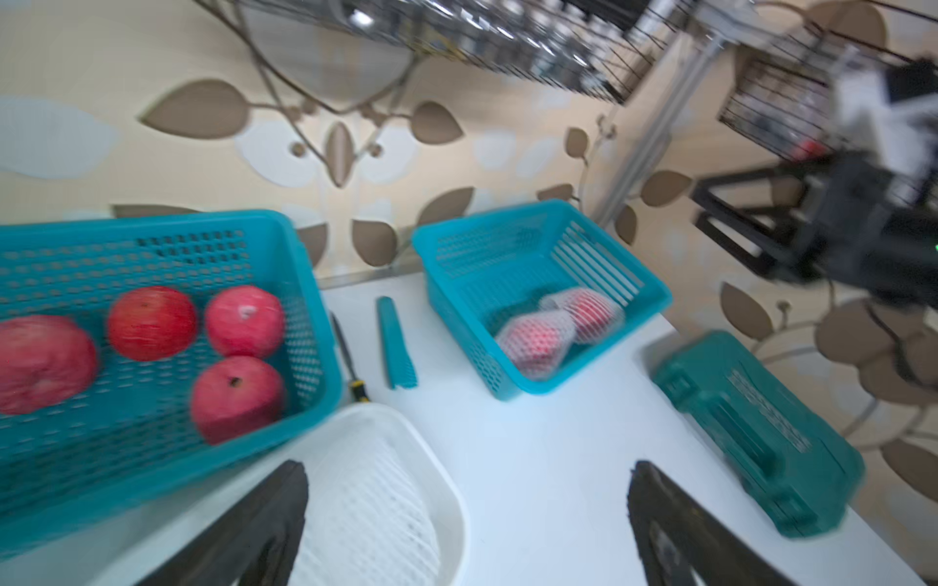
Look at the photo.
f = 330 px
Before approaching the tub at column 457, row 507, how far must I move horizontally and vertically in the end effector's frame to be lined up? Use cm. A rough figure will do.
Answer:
Go 1 centimeter left and 19 centimeters down.
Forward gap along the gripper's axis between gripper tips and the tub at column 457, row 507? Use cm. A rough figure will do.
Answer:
Around 11 centimeters forward.
